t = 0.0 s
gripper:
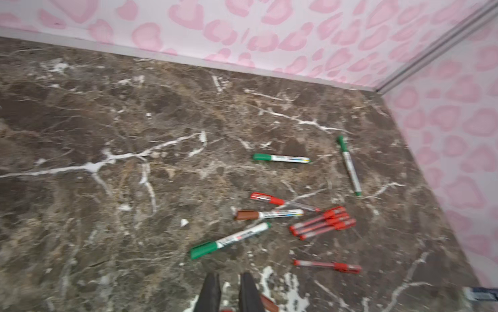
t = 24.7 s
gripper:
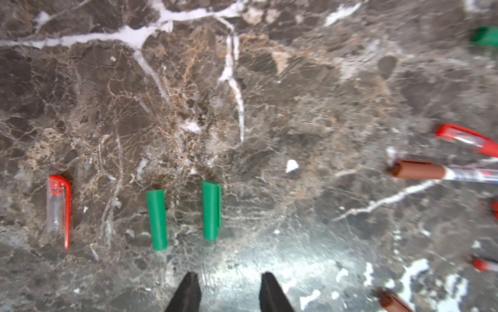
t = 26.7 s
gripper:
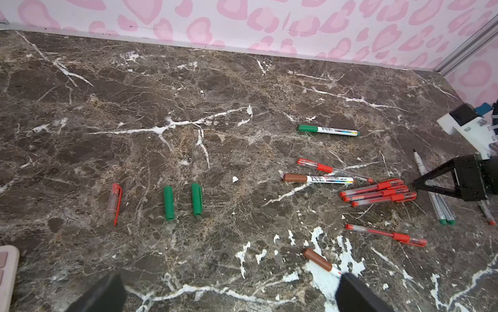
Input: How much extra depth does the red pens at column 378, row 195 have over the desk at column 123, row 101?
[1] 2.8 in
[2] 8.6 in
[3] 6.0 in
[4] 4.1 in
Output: 1
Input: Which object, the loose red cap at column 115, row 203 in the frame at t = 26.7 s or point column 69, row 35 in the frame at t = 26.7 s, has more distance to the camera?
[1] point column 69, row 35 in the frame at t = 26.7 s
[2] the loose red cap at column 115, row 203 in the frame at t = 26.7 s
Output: 1
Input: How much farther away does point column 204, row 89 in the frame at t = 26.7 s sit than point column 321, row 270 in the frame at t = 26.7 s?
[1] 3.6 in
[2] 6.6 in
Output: 1
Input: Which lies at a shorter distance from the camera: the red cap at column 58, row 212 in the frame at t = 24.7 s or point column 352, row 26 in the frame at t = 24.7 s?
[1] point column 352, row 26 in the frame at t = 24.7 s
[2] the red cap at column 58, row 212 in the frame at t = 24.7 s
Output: 2
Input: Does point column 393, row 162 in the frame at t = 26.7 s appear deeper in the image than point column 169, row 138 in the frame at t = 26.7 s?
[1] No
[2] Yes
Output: 2
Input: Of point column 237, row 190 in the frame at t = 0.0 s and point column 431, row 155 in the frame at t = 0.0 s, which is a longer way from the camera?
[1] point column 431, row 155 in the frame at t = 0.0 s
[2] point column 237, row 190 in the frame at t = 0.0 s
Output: 1
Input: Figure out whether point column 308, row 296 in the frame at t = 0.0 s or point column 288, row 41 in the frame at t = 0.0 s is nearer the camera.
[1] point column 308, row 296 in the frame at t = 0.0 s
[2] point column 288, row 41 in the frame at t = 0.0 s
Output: 1
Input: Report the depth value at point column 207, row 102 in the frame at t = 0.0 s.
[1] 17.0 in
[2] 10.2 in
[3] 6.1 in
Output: 1
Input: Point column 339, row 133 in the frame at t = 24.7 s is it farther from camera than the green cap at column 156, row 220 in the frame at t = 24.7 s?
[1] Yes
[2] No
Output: 1
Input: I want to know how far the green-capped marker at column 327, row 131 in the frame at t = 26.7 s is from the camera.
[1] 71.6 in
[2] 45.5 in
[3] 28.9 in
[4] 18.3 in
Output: 4
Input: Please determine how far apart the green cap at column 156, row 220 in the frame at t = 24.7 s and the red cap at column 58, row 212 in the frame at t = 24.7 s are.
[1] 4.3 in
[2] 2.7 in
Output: 2
